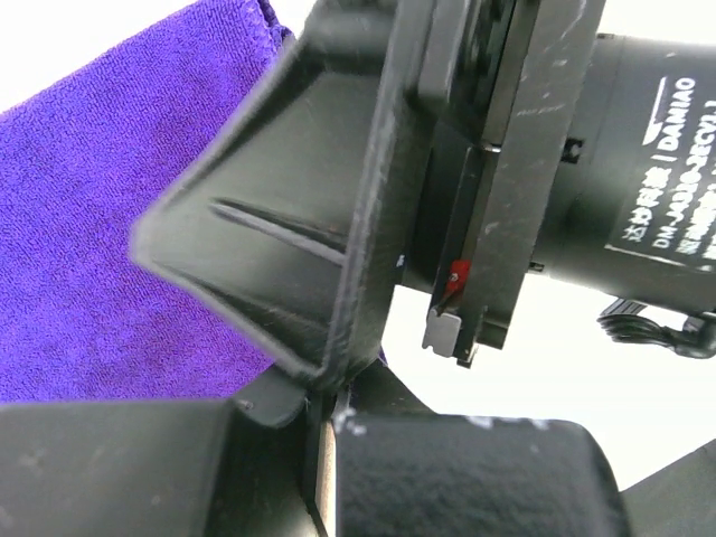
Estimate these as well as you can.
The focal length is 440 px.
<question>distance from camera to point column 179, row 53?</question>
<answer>Roughly 0.157 meters.</answer>
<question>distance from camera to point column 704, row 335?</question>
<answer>Roughly 0.108 meters.</answer>
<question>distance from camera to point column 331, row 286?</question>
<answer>Roughly 0.090 meters.</answer>
